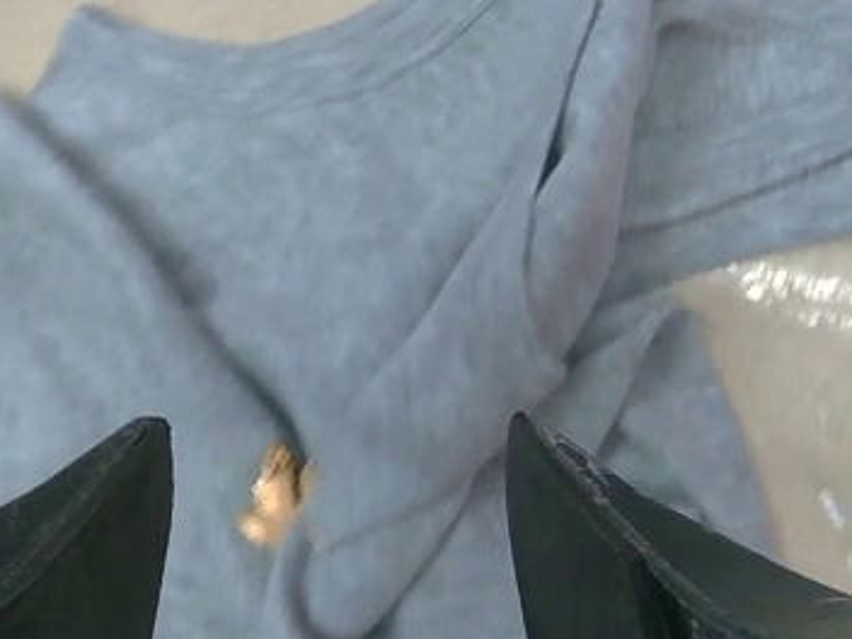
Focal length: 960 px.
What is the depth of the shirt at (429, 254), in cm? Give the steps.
Physical size: about 23.4 cm
Edges: (66, 27), (749, 455)
Size in the image = sqrt((749 - 66)^2 + (455 - 27)^2) = 806 px
Distance = focal length * physical size / size in the image = 960 * 23.4 / 806 = 27.9 cm
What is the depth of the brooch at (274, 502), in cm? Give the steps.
Physical size: about 2.8 cm
Edges: (257, 543), (295, 453)
Size in the image = sqrt((295 - 257)^2 + (543 - 453)^2) = 98 px
Distance = focal length * physical size / size in the image = 960 * 2.8 / 98 = 27.4 cm
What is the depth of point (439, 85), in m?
0.260
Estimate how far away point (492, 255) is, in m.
0.215
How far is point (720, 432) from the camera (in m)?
0.235
